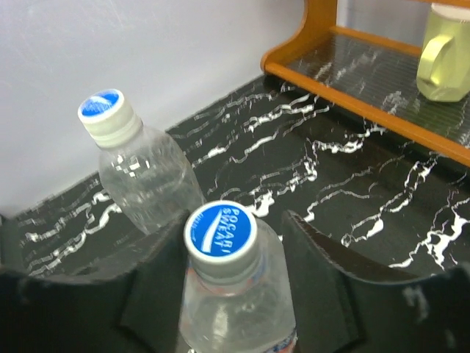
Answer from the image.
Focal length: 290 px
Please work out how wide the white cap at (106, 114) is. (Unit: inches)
1.1 in

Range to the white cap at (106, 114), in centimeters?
16.4 cm

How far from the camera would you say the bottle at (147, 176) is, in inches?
7.7 in

